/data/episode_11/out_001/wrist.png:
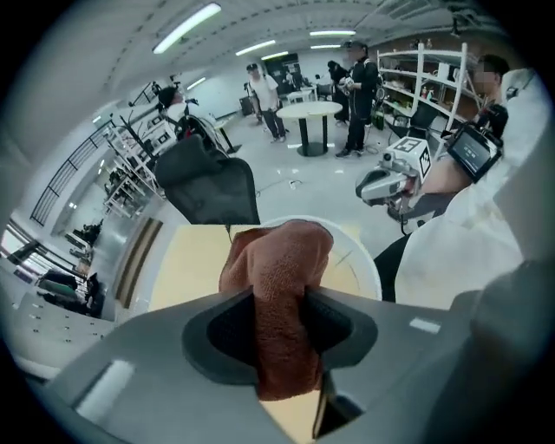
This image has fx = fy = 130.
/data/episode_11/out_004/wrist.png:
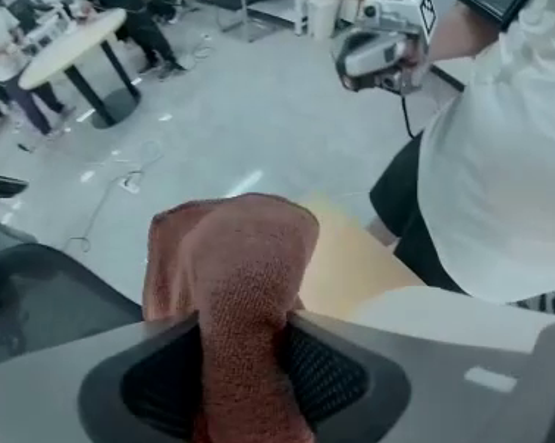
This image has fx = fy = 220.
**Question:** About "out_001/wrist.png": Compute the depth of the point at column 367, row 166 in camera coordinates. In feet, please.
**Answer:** 5 feet

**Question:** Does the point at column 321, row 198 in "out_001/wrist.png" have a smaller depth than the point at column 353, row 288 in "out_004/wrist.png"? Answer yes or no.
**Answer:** no

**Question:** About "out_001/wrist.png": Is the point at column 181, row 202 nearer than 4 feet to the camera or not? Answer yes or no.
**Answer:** yes

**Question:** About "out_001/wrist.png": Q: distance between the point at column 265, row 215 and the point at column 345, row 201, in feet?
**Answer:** 3 feet

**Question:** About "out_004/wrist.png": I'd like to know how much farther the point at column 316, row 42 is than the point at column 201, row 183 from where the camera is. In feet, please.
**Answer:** 2 feet

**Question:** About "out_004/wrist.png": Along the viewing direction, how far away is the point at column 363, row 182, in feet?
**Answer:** 5 feet

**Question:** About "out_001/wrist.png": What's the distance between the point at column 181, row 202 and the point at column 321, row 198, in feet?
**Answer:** 5 feet

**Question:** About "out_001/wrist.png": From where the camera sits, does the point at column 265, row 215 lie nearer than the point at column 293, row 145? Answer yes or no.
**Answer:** yes

